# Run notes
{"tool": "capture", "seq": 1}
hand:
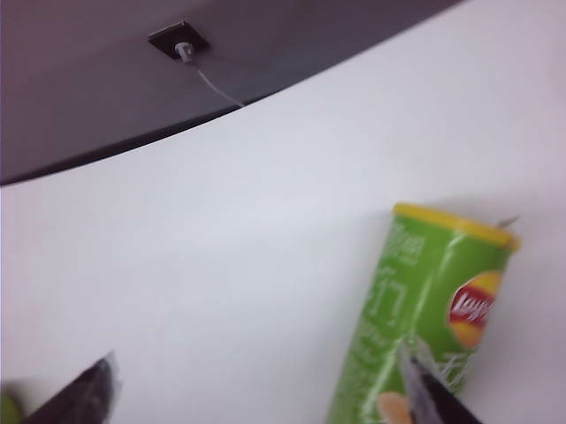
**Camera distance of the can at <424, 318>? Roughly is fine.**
~8 in

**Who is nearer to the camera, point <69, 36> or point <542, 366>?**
Point <542, 366>

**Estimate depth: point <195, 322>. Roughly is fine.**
~13 in

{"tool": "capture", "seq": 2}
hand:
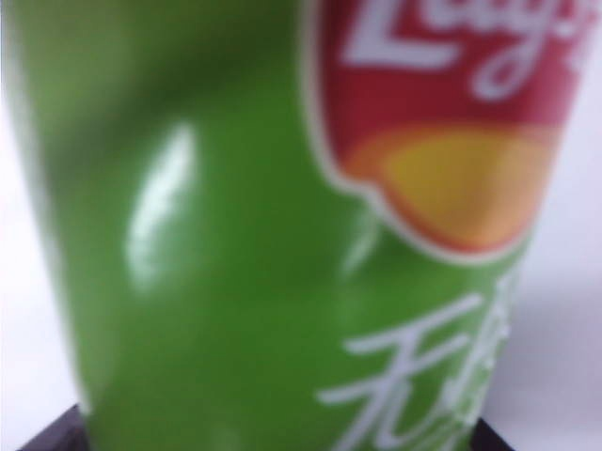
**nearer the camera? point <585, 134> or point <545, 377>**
Point <585, 134>

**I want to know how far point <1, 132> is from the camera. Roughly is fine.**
~5 in

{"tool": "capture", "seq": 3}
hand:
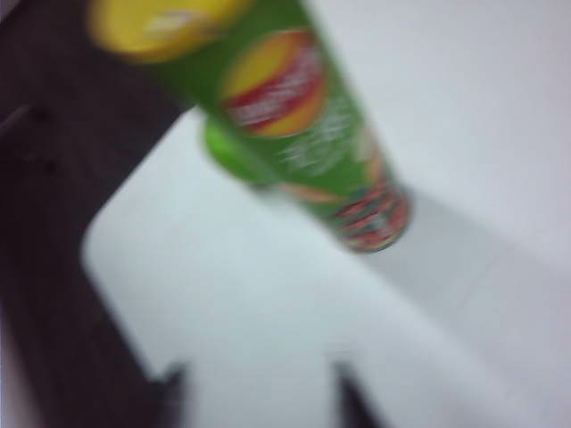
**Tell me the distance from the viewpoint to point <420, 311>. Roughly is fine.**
~10 in

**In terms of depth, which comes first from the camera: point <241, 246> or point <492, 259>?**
Point <492, 259>

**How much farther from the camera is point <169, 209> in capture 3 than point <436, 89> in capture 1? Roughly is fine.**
4 in

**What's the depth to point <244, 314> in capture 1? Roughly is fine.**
~13 in

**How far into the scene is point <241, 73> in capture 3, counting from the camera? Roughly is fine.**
~5 in

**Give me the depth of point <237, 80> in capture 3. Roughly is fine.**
~5 in

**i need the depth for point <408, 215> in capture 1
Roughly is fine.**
~9 in

